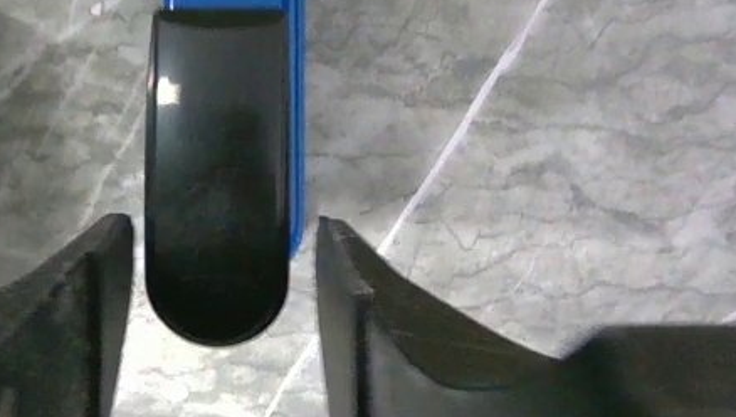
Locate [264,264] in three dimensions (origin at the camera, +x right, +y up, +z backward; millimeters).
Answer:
(-20, -11, -139)

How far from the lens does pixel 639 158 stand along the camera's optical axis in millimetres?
206

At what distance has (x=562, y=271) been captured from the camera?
0.697 feet

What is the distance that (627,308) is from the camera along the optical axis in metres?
0.218

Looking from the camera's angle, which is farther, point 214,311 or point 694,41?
point 694,41

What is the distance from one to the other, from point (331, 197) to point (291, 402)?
63 mm

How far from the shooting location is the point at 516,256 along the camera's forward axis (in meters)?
0.210

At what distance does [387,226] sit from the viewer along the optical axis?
20.3cm

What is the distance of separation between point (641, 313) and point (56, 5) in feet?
0.590

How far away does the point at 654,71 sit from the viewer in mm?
199

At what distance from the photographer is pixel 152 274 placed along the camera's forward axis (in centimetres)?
13.8

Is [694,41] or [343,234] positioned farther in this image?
[694,41]

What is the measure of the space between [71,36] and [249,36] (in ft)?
0.240

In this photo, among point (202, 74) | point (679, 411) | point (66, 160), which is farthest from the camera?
point (66, 160)

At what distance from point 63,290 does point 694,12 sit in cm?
16.9

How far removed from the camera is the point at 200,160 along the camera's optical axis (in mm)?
135

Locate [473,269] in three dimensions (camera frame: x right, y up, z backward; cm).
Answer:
(2.8, -1.6, -21.0)

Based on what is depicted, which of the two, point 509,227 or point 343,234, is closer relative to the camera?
point 343,234

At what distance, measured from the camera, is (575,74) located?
0.197 meters

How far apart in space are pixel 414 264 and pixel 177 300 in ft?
0.277

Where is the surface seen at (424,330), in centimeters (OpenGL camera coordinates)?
(0.6, -1.4, -9.0)

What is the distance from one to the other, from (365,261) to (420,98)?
0.282ft

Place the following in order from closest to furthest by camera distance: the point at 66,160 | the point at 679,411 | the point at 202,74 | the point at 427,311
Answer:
the point at 679,411 → the point at 427,311 → the point at 202,74 → the point at 66,160
